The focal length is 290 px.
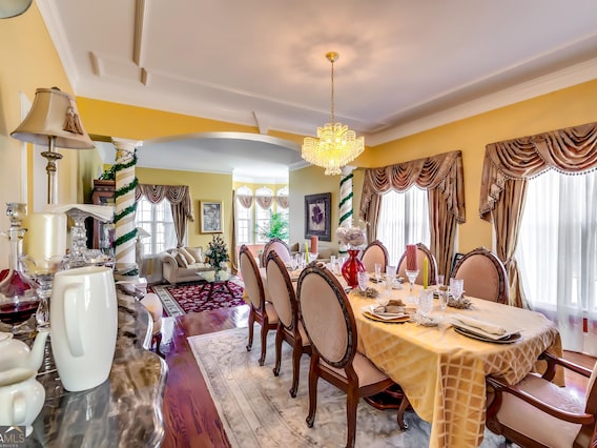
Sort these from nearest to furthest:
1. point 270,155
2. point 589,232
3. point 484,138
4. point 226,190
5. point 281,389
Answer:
point 281,389
point 589,232
point 484,138
point 270,155
point 226,190

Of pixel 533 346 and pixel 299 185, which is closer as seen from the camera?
pixel 533 346

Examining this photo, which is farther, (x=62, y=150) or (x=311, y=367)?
(x=62, y=150)

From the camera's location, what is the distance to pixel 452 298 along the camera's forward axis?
6.59 feet

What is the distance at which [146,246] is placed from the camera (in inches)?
281

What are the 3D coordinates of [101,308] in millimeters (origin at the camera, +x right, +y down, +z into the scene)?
(-458, 197, 671)

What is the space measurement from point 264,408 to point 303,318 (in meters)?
0.78

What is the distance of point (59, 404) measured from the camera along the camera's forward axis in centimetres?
61

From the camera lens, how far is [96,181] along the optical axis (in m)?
4.34

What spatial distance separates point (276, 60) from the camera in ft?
8.96

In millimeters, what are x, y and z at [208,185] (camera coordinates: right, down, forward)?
(-2416, -1027, 7791)

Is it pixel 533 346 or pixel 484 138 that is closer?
pixel 533 346

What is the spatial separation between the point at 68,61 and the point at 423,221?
460 cm

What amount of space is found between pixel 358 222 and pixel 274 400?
12.3 ft

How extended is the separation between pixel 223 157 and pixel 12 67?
5.05 metres

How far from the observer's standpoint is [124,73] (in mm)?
2981

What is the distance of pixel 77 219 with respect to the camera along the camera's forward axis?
1.21 meters

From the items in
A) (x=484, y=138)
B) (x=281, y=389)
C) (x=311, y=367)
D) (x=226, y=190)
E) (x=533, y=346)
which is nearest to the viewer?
(x=533, y=346)

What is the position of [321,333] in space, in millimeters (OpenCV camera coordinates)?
(136, 665, 1761)

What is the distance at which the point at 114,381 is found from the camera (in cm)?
70

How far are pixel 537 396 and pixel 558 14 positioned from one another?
2565 millimetres

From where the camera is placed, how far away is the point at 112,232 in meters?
4.40

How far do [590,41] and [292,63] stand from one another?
8.18 ft
